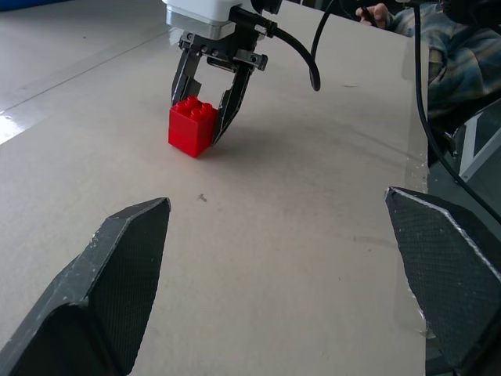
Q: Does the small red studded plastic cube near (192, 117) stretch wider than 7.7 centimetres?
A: nope
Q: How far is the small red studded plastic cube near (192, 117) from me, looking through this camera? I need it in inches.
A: 10.0
